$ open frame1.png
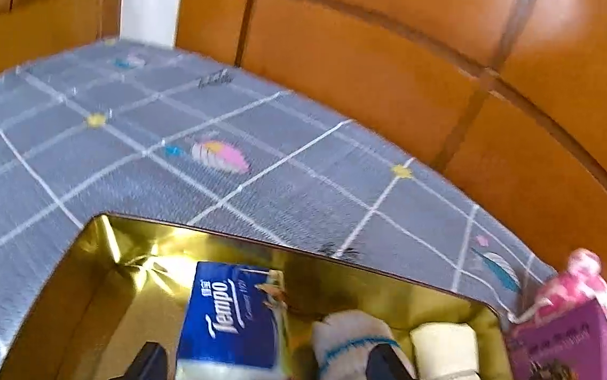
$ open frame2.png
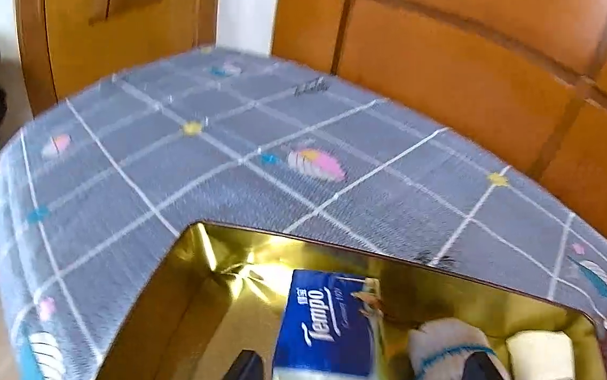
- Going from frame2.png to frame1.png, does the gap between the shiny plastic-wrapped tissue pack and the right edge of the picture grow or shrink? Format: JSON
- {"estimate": "grow"}
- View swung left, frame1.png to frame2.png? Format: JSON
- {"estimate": "yes"}
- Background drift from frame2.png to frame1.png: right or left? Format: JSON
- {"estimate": "left"}
